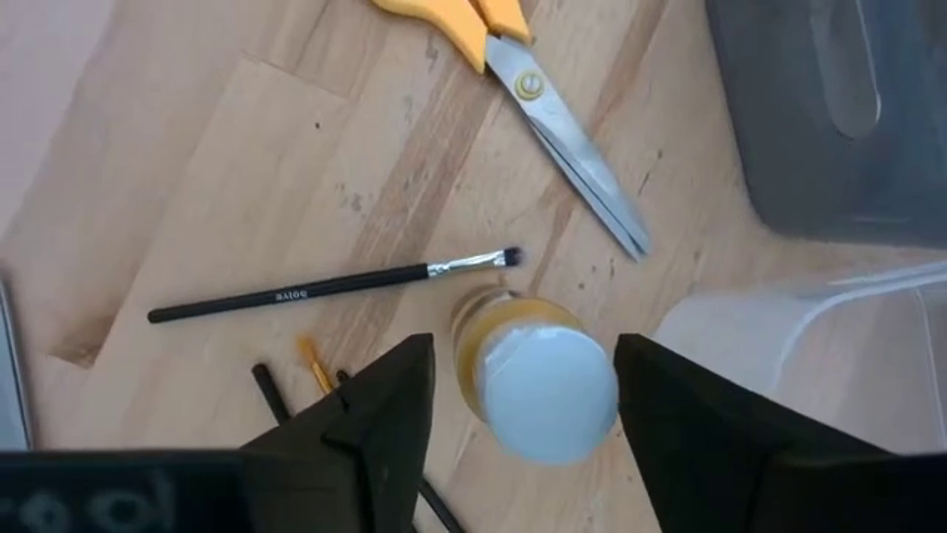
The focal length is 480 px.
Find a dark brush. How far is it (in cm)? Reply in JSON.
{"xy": [320, 293], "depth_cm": 17.9}
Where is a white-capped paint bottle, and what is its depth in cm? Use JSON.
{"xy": [536, 381], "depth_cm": 8.8}
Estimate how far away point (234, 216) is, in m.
0.18
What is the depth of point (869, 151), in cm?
13.4
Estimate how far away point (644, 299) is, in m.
0.19
